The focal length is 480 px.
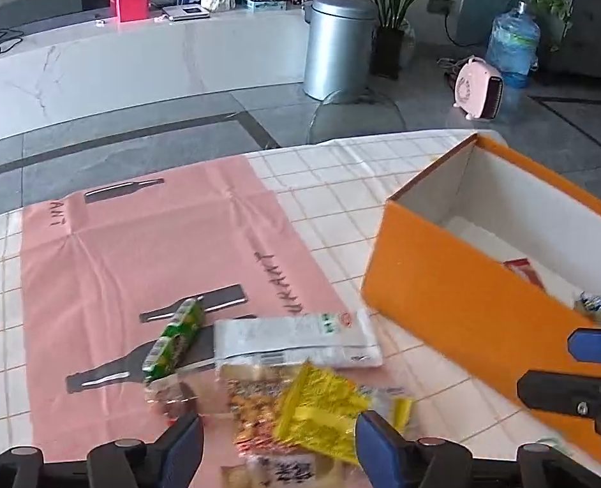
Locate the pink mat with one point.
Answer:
[149,240]

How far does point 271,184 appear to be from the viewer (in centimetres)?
58.7

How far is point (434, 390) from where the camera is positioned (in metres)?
0.383

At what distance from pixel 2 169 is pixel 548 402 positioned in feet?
5.224

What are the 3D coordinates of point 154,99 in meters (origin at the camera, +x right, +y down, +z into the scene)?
(-0.540, -0.560, 1.689)

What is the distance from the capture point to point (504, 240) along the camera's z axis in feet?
1.816

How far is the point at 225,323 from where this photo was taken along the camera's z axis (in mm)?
411

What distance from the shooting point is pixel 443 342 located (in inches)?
15.96

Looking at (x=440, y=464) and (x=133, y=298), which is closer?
(x=440, y=464)

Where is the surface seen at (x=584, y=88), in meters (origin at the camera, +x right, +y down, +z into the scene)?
(1.948, -1.129, 2.744)

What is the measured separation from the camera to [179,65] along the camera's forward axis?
65.25 inches

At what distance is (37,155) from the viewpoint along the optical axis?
4.543 ft

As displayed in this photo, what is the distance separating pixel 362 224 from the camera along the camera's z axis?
0.543 meters

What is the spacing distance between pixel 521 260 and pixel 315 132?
118.4 cm

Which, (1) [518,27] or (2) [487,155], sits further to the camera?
(1) [518,27]

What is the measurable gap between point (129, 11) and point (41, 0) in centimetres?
37.3

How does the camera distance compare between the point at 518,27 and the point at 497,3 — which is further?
the point at 497,3

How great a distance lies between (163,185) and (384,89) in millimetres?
1643
